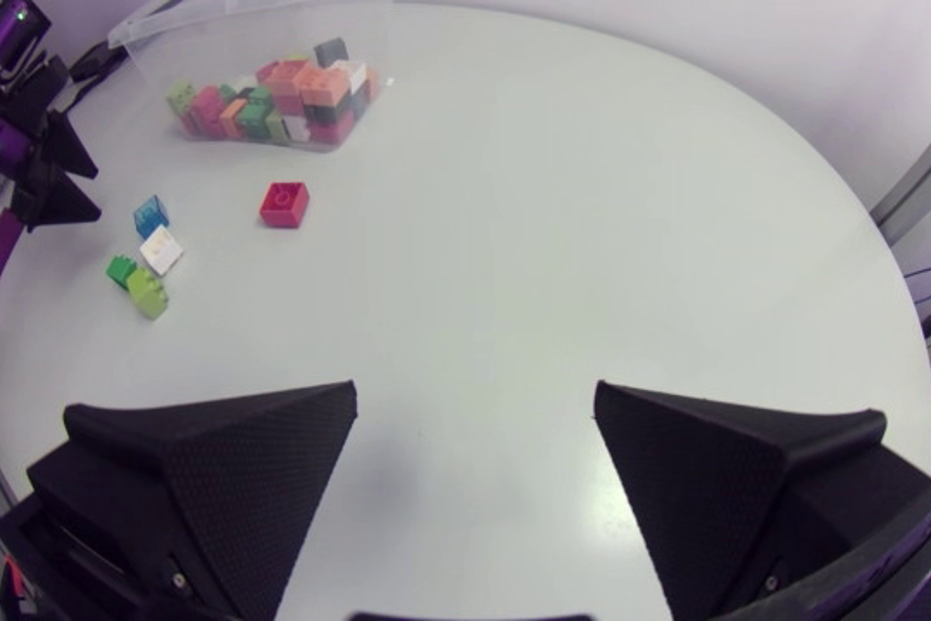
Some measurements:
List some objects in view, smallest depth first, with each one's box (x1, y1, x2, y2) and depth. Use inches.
lime green toy brick: [128, 269, 169, 319], 8.8 in
clear plastic bin: [109, 0, 393, 150], 9.9 in
orange toy brick: [262, 60, 309, 97], 10.1 in
orange toy brick: [302, 69, 350, 107], 10.9 in
red toy brick: [260, 181, 309, 228], 11.0 in
lime green toy brick: [167, 79, 197, 117], 11.1 in
red toy brick: [272, 95, 303, 116], 11.3 in
red toy brick: [191, 85, 226, 138], 11.6 in
lime green toy brick: [236, 102, 271, 140], 12.0 in
orange toy brick: [221, 98, 247, 140], 12.2 in
lime green toy brick: [266, 109, 290, 143], 12.4 in
red toy brick: [309, 110, 355, 145], 12.7 in

